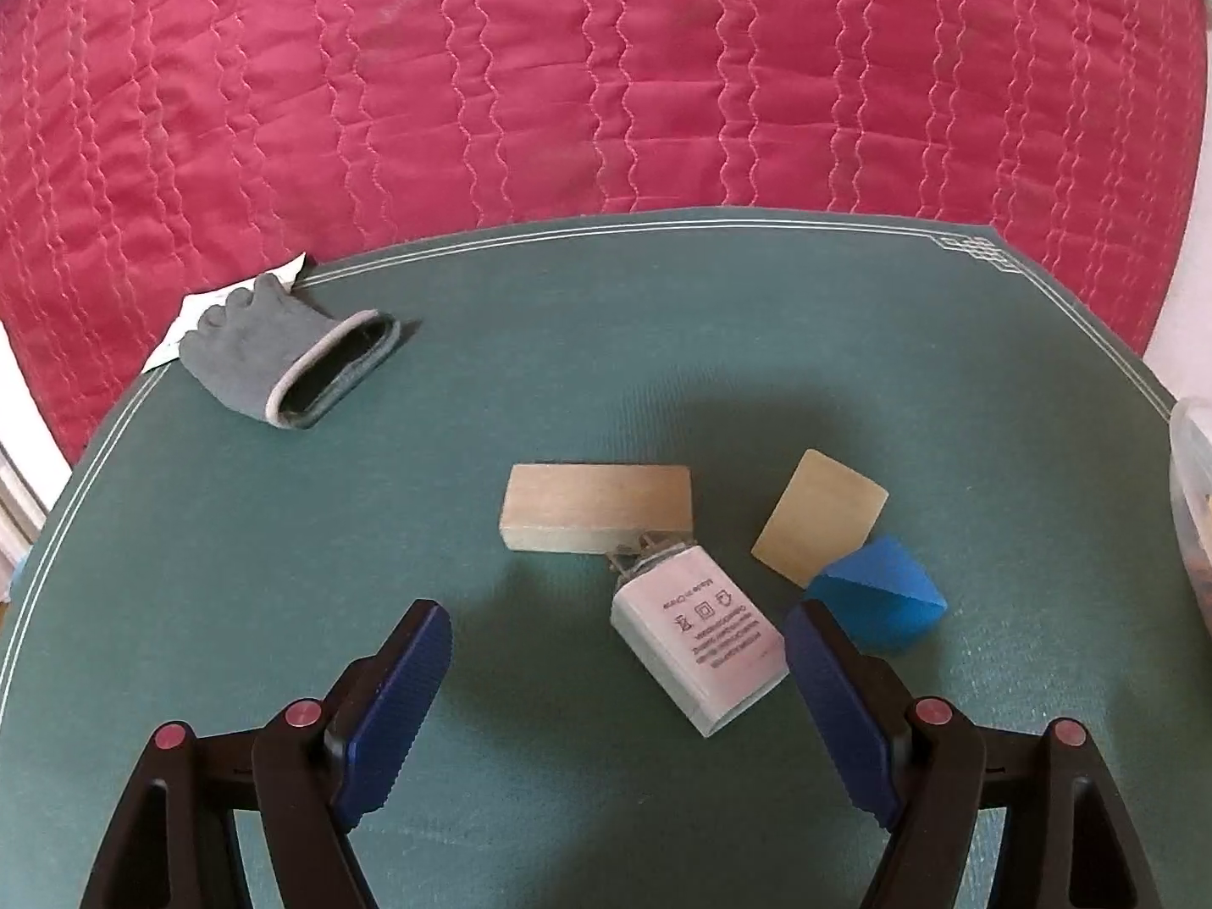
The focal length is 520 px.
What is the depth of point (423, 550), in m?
0.169
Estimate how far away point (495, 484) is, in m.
0.189
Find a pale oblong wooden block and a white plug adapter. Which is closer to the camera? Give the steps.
Pale oblong wooden block: pixel (598, 507), depth ≈ 16.1 cm
White plug adapter: pixel (696, 637), depth ≈ 12.2 cm
Depths: 12.2 < 16.1
Closer: white plug adapter
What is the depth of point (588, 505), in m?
0.162
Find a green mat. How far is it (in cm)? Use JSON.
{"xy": [535, 842], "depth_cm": 10.4}
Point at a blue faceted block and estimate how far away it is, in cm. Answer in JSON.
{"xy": [881, 606], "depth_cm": 12.1}
